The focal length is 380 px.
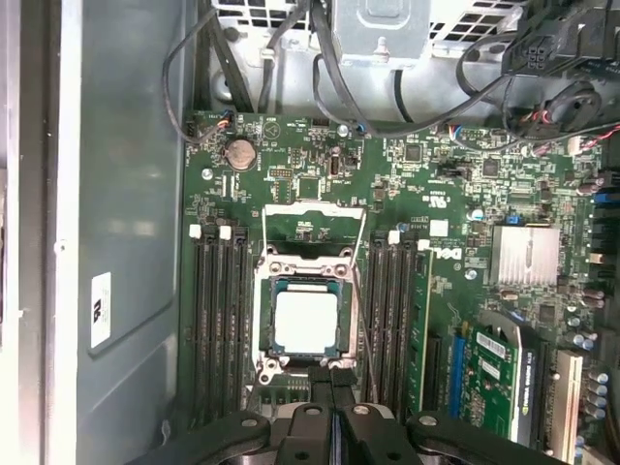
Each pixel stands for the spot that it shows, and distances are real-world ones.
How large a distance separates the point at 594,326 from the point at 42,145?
14.39 inches

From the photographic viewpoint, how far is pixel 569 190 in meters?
0.288

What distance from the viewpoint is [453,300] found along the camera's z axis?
0.947 ft

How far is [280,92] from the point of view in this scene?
289 millimetres

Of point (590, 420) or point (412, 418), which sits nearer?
point (412, 418)

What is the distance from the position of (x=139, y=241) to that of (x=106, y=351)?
60mm

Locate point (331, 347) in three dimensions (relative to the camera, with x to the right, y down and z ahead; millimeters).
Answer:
(16, 80, 280)

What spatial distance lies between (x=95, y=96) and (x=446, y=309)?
258mm

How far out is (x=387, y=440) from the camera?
0.095 meters

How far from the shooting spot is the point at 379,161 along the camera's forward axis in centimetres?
28.1

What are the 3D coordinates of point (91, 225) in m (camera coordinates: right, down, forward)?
(-0.090, -0.005, 0.157)

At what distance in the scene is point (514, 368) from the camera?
217mm

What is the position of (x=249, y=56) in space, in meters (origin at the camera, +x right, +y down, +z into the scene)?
(-0.046, -0.137, 0.290)

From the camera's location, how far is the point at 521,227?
0.921ft

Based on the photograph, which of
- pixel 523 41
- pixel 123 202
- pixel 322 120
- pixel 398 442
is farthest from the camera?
pixel 322 120

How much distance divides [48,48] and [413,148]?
22.5 centimetres

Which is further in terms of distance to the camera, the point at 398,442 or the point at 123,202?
the point at 123,202

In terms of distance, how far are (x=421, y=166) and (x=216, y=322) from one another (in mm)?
190

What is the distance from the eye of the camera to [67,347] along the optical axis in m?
0.129

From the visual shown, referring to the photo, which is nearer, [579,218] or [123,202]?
[123,202]

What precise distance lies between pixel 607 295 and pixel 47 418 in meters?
0.352

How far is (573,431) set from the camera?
280mm

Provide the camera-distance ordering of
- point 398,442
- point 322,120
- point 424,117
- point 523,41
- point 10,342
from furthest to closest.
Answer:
point 424,117
point 322,120
point 523,41
point 10,342
point 398,442
